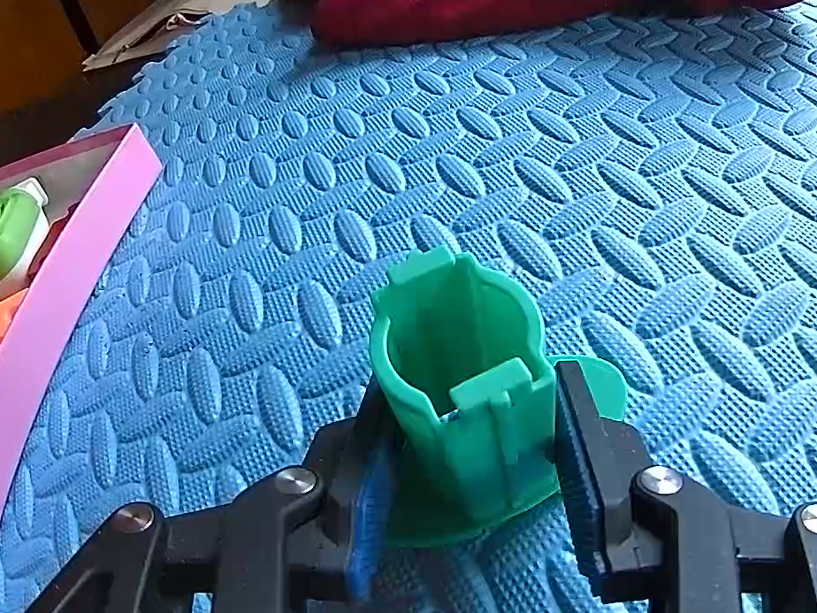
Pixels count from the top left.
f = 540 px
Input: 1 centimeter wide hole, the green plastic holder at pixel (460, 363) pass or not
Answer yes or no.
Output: No.
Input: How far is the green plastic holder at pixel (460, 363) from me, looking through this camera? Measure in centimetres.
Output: 10.9
